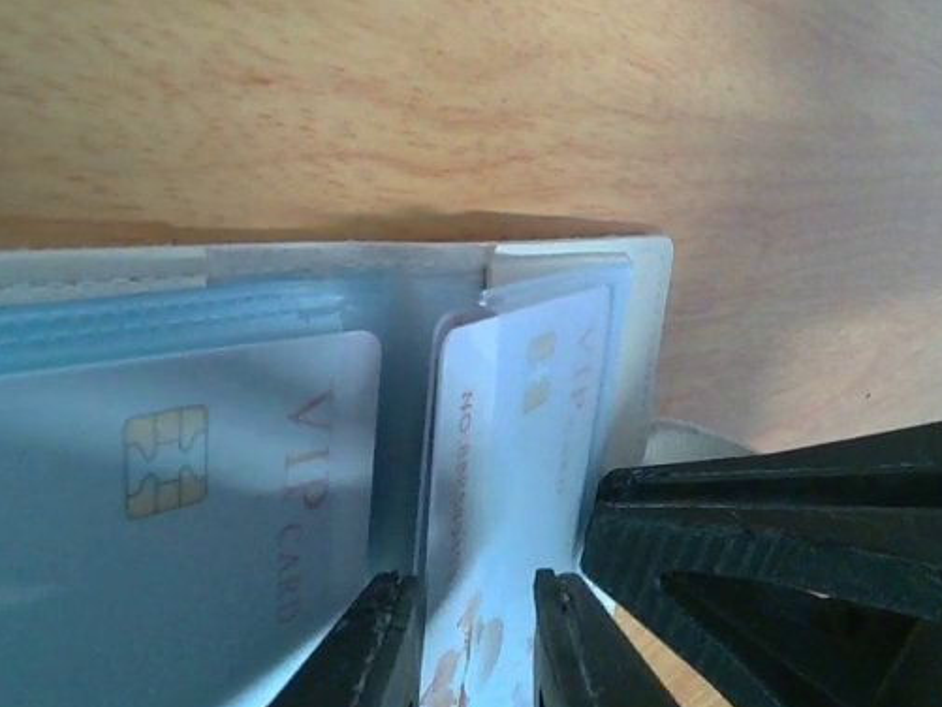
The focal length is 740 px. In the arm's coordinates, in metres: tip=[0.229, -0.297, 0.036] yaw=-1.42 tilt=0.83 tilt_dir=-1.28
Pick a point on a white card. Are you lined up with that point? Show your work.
White card: pixel (123, 546)
Spot straight below the gripper: (426, 581)
Offset right in the picture ≈ -0.036 m
Offset up in the picture ≈ 0.022 m
Picture right, in the arm's axes = (cos(yaw), sin(yaw)) = (cos(-1.42), sin(-1.42)) = (0.150, -0.989)
Picture up, in the arm's axes = (-sin(yaw), cos(yaw)) = (0.989, 0.150)
Move = offset right * picture right + offset up * picture up = -0.036 * (0.150, -0.989) + 0.022 * (0.989, 0.150) = (0.016, 0.039) m
Goal = tip + move = (0.229, -0.297) + (0.016, 0.039) = (0.245, -0.258) m
Distance to move = sqrt(0.016^2 + 0.039^2) = 0.042 m
Lined up (within 0.02 m)? 0.042 >= 0.02, so no
